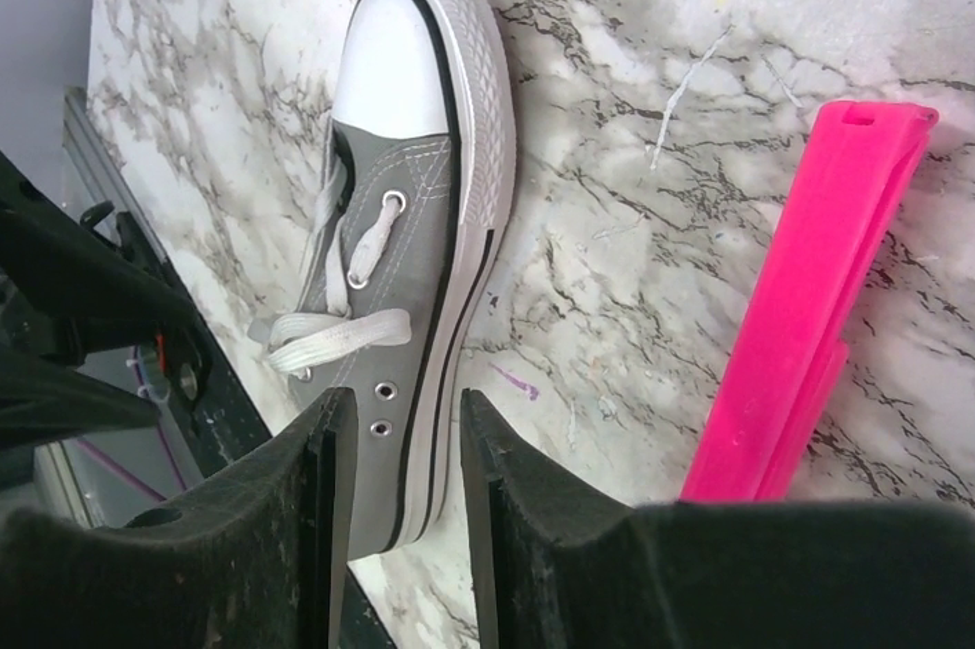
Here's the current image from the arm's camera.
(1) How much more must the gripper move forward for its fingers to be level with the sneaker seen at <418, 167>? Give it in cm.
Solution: 9 centimeters
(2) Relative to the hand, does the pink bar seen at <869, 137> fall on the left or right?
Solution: right
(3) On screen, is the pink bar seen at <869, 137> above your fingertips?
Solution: yes
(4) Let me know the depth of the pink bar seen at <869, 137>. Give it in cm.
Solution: 13 centimeters
